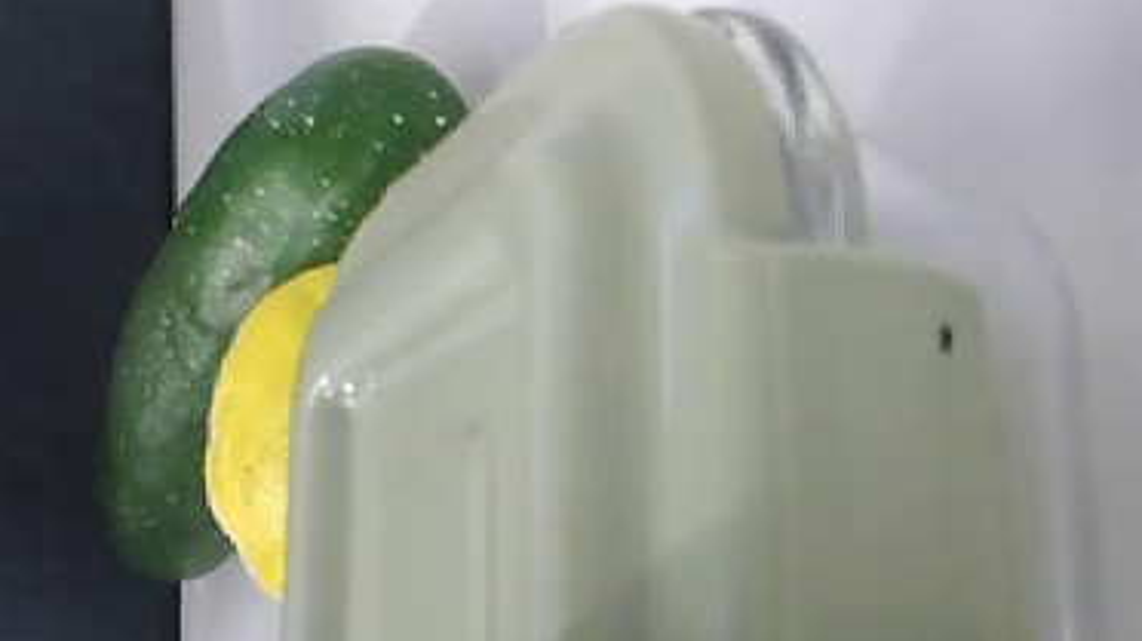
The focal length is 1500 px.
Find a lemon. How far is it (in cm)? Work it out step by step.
Pixel: (250, 418)
Edges: (238, 550), (282, 283)
Apparent span = √((282 - 238)² + (550 - 283)²) = 271 px
Real span ≈ 4.5 cm
Depth = focal length × real span / apparent span = 1500 × 4.5 / 271 = 24.9 cm
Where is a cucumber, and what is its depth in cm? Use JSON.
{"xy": [283, 194], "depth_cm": 25.8}
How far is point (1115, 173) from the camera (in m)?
0.165
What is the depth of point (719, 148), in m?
0.110
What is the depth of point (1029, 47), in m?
0.174
